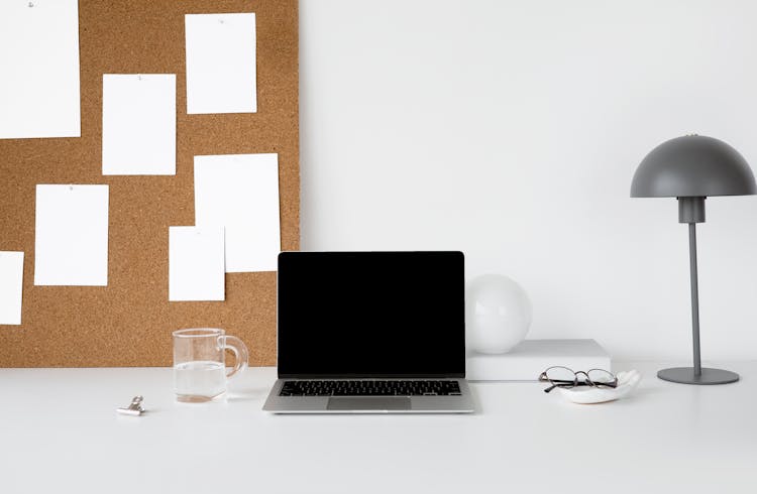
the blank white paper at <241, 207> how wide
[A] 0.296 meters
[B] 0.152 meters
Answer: B
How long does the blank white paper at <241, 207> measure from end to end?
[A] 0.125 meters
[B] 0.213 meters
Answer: B
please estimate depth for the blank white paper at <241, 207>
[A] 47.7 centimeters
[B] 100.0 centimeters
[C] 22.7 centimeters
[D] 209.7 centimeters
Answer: D
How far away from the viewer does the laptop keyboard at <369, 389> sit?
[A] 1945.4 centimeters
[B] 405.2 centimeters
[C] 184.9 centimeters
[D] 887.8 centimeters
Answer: C
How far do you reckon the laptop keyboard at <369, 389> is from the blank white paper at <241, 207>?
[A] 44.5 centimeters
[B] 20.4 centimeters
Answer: A
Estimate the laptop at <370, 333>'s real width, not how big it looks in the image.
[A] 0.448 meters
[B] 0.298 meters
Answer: B
